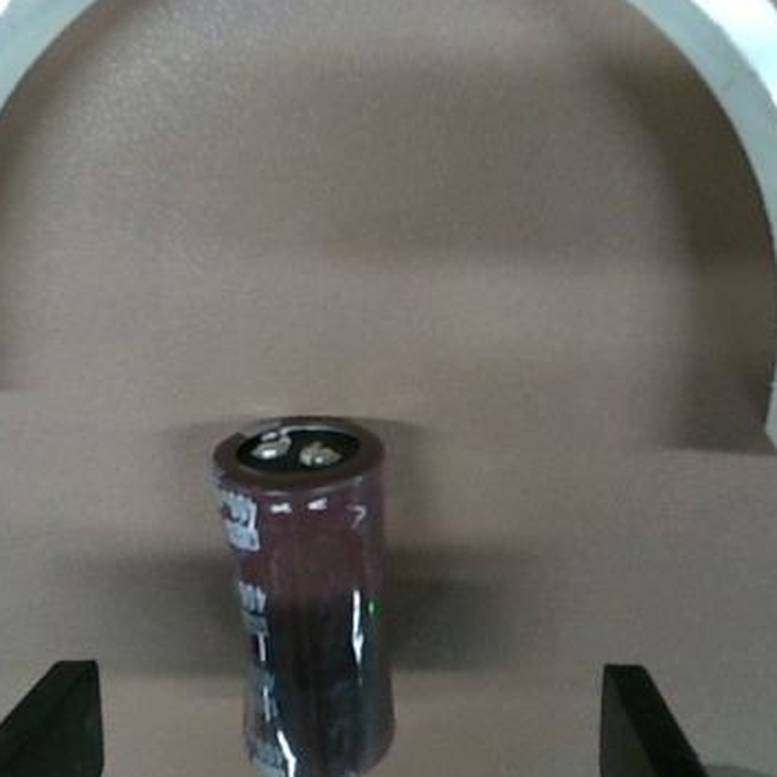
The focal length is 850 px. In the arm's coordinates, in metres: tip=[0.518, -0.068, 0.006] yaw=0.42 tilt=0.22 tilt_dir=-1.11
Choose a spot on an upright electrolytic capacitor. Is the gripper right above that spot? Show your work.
Upright electrolytic capacitor: pixel (306, 602)
Going straight down, the gripper lands at: (350, 710)
Offset right in the picture ≈ -0.006 m
Offset up in the picture ≈ 0.033 m
Picture right, in the arm's axes = (cos(yaw), sin(yaw)) = (cos(0.42), sin(0.42)) = (0.913, 0.408)
Picture up, in the arm's axes = (-sin(yaw), cos(yaw)) = (-0.408, 0.913)
Move = offset right × picture right + offset up × picture up = -0.006 × (0.913, 0.408) + 0.033 × (-0.408, 0.913) = (-0.019, 0.028) m
Target = tip + move = (0.518, -0.068) + (-0.019, 0.028) = (0.499, -0.040) m
Distance to move = √((-0.019)² + 0.028²) = 0.034 m
Lined up (within 0.02 m)? 0.034 ≥ 0.02, so no
